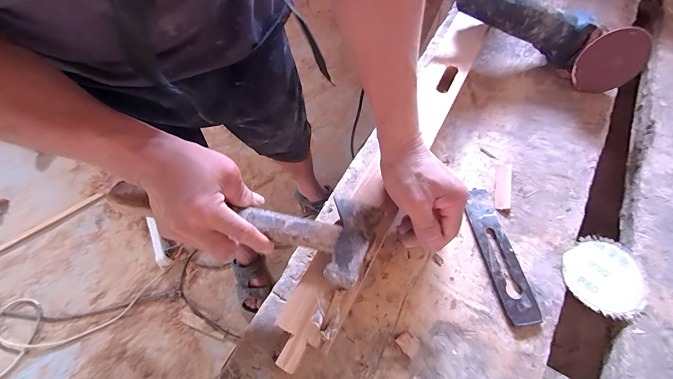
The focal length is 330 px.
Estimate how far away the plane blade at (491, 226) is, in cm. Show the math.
Opposite edges: (470, 190), (528, 326)
Real span ≈ 18.5 cm
Apparent span = √((528 − 470)² + (326 − 190)²) = 148 px
Distance from the camera = focal length × real span ÷ apparent span = 330 × 18.5 ÷ 148 = 41.2 cm
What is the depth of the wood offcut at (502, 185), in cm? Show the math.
Opposite edges: (503, 164), (502, 211)
Real span ≈ 6.5 cm
Apparent span = √((503 − 502)² + (211 − 164)²) = 47 px
Distance from the camera = focal length × real span ÷ apparent span = 330 × 6.5 ÷ 47 = 45.6 cm
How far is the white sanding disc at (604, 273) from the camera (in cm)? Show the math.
Opposite edges: (562, 277), (645, 277)
Real span ≈ 10.0 cm
Apparent span = 645 − 562 = 83 px
Distance from the camera = focal length × real span ÷ apparent span = 330 × 10.0 ÷ 83 = 39.8 cm
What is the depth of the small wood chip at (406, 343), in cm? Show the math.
Opposite edges: (398, 335), (416, 354)
Real span ≈ 2.9 cm
Apparent span = √((416 − 398)² + (354 − 335)²) = 26 px
Distance from the camera = focal length × real span ÷ apparent span = 330 × 2.9 ÷ 26 = 36.8 cm
